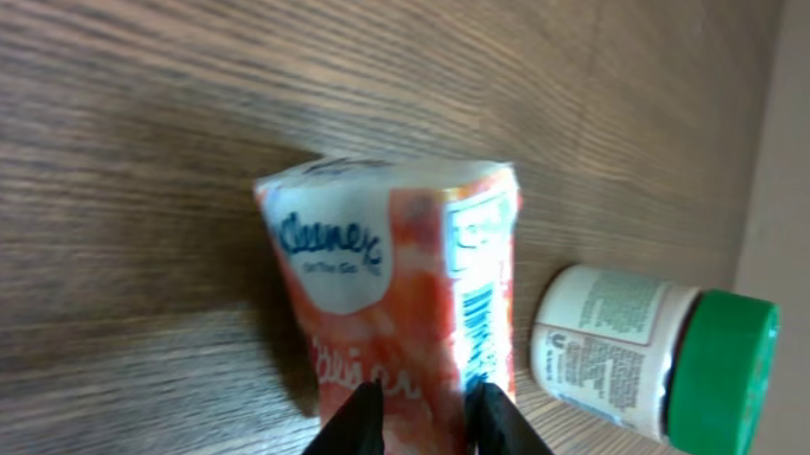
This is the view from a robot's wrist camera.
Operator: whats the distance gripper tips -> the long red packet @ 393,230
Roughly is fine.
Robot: Distance is 4 cm.
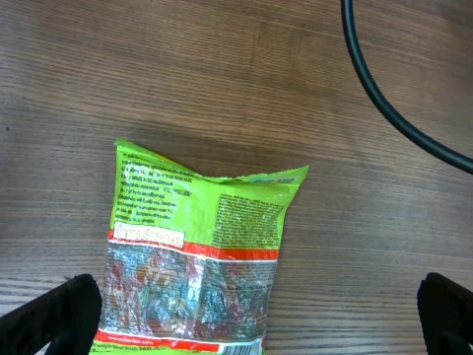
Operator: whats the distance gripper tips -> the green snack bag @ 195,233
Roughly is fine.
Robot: Distance is 14 cm.
